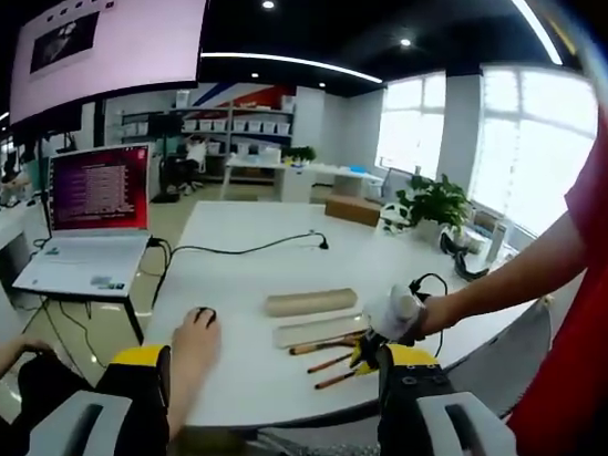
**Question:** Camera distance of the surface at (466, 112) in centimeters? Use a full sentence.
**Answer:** From where the picture was taken, the surface at (466, 112) is about 240 centimeters away.

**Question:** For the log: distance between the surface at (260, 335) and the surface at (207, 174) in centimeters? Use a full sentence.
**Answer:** The vector from the surface at (260, 335) to the surface at (207, 174) has a length of 570 centimeters.

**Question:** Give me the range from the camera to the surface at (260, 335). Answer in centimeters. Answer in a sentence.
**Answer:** The distance from the camera to the surface at (260, 335) comes out to 44 centimeters.

